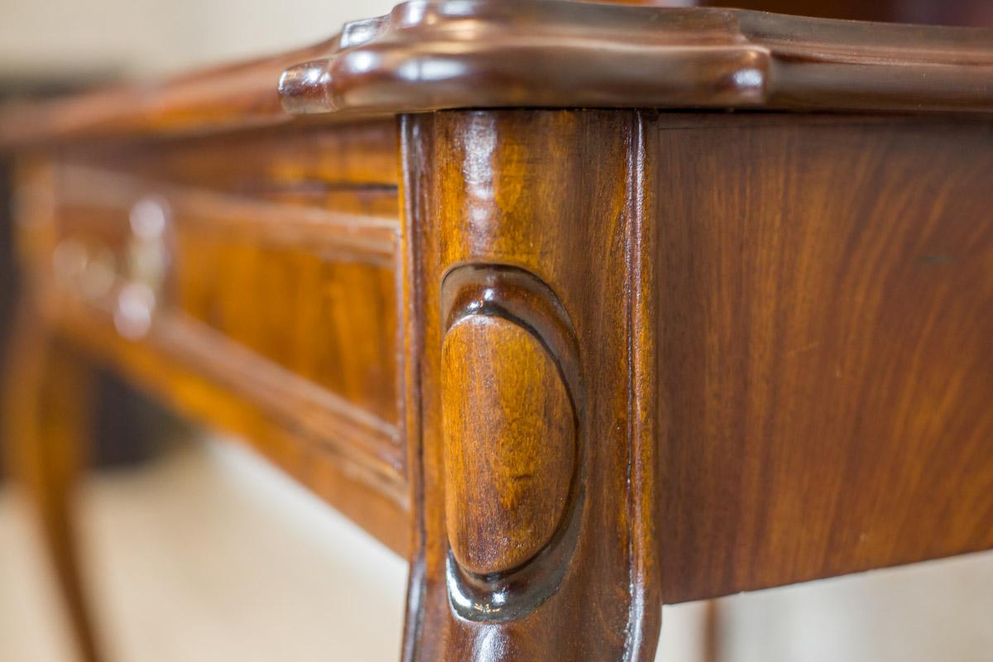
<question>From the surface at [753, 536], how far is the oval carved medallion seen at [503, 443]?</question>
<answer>9.2 centimetres</answer>
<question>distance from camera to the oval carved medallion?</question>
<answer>41.4 centimetres</answer>
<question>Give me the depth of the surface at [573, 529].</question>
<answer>42.7 centimetres</answer>
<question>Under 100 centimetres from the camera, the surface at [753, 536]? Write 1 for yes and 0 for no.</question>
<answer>1</answer>
